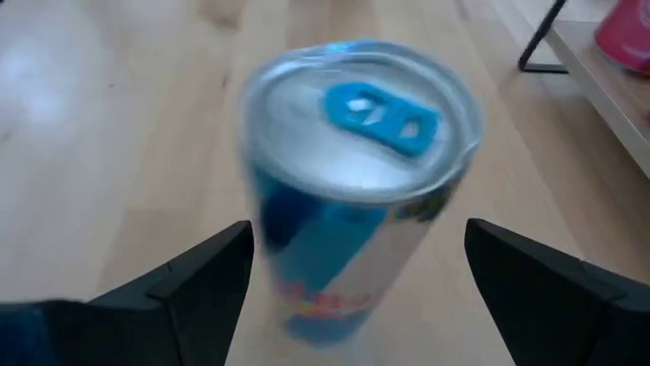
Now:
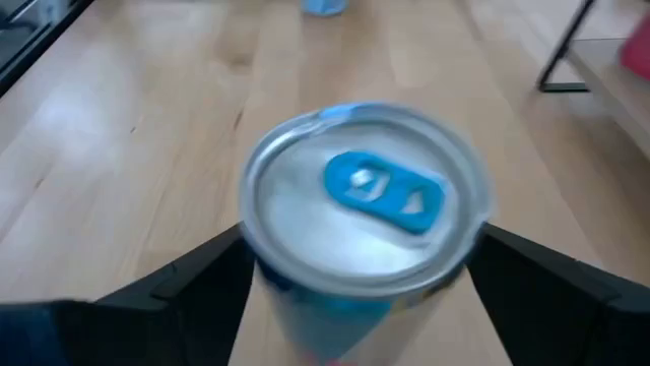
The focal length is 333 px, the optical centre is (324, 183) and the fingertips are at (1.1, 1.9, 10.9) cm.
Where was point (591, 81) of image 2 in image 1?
[569, 61]
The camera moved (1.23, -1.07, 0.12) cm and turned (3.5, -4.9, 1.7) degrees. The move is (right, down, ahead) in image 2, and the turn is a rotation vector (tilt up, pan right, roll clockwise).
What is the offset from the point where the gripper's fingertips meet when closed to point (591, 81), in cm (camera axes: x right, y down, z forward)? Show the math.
Same point in image 1: (569, 61)
Lens distortion: small
Corrected for the turn = (569, 61) rotated by (-3.5, 4.9, -1.7) degrees = (606, 68)
Disparity in x = 606 - 591 = 15 px
Pixels from centre = 606 - 324 = 282 px
Depth = (focal length × move right - pixels from centre × move ahead) / disparity = (333 × 1.23 - 282 × 0.12) / 15 = (409.59 - 33.84) / 15 = 375.75 / 15 = 25.1 cm
Right of the camera ≈ 20.4 cm
Down from the camera ≈ -7.8 cm
Offset = (right, down, depth) - fingertips = (20.4, -7.8, 25.1) - (1.1, 1.9, 10.9) = (19.3, -9.7, 14.2) cm
Between the fingers? no
